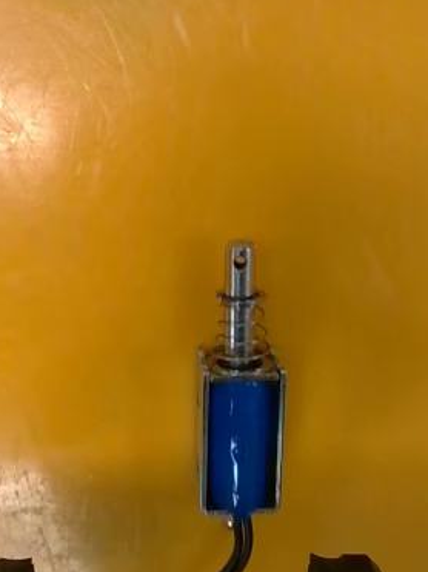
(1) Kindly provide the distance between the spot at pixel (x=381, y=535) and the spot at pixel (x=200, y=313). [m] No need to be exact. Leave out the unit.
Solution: 0.07
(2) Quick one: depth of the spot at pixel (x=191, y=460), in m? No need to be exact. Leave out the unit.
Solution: 0.13
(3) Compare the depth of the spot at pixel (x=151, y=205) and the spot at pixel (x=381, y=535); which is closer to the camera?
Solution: spot at pixel (x=151, y=205)
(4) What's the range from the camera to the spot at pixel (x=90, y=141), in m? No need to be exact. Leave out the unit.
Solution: 0.11
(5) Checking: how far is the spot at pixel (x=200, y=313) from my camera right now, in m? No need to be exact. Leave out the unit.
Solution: 0.12
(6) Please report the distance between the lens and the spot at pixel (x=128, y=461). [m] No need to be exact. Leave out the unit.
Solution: 0.12
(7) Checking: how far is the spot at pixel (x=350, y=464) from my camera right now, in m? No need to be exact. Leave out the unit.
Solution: 0.13
